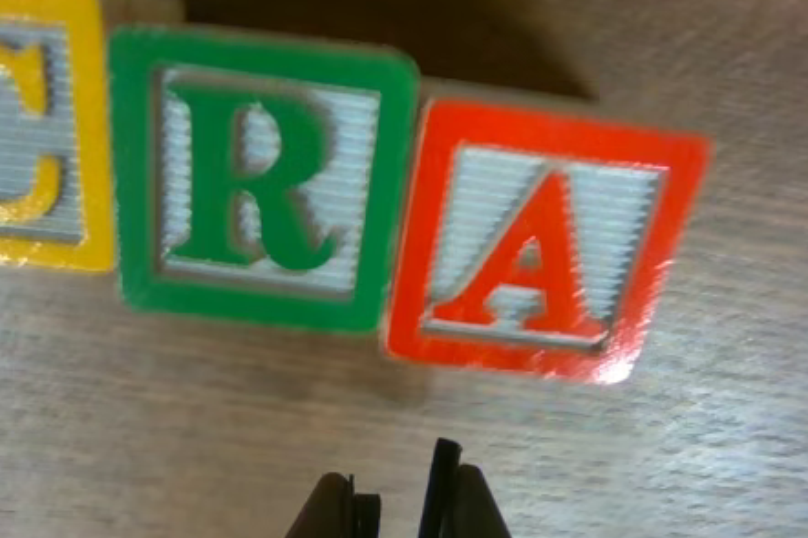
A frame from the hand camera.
What's the depth to the cube at (x=262, y=123)?
A) 5.0 inches
B) 2.4 inches
-> B)
Measure the width of the cube at (x=262, y=123) from the image.
A) 1.2 inches
B) 0.7 inches
C) 0.4 inches
-> A)
